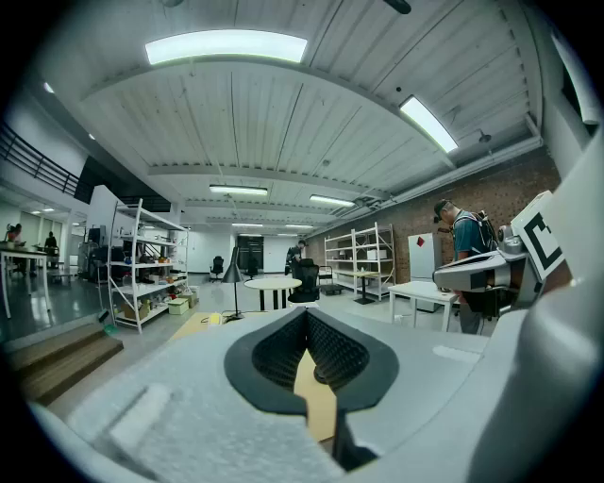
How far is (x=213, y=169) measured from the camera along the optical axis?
2152mm
